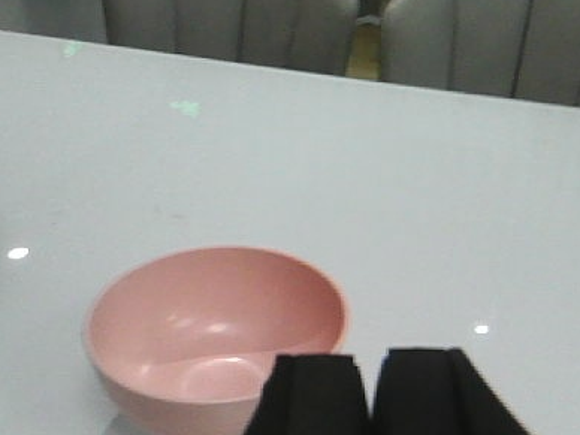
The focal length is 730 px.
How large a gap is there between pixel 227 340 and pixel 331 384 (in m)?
0.336

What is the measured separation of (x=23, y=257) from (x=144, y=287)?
0.159 meters

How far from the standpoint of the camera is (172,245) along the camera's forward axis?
563mm

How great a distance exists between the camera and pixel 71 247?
0.558 m

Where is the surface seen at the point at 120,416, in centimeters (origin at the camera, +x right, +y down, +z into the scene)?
(-9.0, 10.7, 40.8)

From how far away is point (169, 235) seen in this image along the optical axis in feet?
1.890

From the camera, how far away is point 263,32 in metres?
1.347

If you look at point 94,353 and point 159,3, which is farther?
point 159,3

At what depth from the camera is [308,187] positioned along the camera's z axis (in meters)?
0.652

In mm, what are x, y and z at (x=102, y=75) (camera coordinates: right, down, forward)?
(-223, -171, 907)

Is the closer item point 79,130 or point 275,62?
point 79,130

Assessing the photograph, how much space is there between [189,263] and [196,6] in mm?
1011

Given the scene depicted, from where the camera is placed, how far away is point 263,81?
903 mm

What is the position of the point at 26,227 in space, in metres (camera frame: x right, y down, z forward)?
(-0.198, 0.008, 0.582)

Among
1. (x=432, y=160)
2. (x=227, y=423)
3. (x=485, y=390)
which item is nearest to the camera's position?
(x=485, y=390)

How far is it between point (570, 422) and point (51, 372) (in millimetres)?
295

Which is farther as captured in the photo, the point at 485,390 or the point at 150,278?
the point at 150,278

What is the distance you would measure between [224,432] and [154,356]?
70mm

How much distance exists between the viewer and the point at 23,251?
55.1 cm

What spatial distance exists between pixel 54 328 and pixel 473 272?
28.6cm

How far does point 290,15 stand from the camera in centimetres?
130.9

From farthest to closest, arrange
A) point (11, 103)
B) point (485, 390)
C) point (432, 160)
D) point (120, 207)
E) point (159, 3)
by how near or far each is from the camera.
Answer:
point (159, 3)
point (11, 103)
point (432, 160)
point (120, 207)
point (485, 390)

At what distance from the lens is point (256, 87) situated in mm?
880
